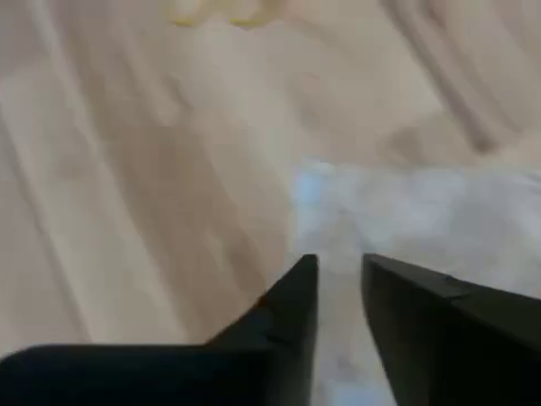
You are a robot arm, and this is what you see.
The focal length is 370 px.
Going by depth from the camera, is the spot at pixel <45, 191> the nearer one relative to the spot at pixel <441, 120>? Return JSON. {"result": false}
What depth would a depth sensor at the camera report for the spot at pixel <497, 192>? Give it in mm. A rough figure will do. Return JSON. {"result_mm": 163}
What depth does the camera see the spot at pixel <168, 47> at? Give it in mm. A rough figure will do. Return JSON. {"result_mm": 215}
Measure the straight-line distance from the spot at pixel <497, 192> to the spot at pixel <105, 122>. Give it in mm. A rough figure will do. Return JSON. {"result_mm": 214}
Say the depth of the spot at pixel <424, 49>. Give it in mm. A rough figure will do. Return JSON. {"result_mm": 179}
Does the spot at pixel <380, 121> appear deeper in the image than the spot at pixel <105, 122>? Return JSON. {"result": false}
